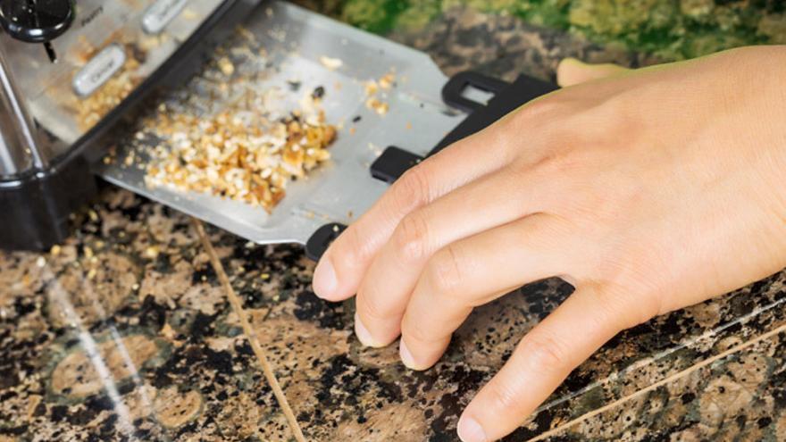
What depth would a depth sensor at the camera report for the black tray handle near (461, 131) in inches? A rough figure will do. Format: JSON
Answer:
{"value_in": 29}
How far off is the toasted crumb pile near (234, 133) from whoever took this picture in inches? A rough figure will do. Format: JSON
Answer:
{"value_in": 31}
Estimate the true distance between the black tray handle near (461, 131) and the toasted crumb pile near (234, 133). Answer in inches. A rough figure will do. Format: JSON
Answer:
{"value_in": 4}
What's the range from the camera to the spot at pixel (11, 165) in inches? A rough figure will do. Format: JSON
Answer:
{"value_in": 29}
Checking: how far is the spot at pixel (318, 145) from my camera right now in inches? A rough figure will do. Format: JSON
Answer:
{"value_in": 30}
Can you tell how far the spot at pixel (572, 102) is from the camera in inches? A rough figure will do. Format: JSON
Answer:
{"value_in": 28}
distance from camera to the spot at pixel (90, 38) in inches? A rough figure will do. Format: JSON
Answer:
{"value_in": 29}
